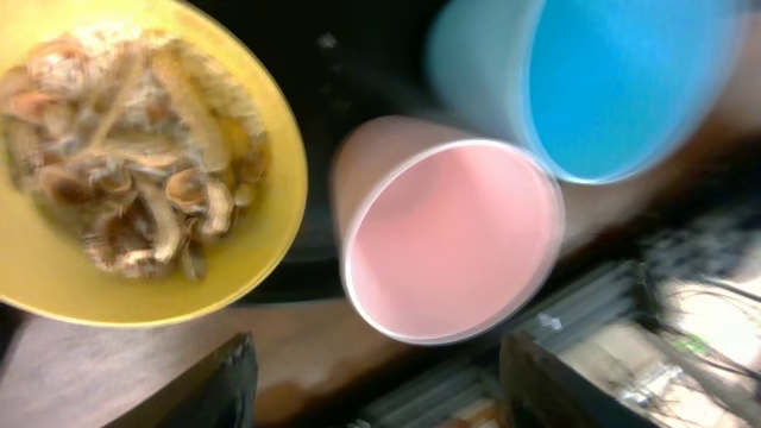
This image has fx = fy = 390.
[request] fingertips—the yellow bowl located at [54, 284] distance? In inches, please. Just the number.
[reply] 5.4
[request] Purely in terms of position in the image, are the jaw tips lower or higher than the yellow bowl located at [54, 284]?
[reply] lower
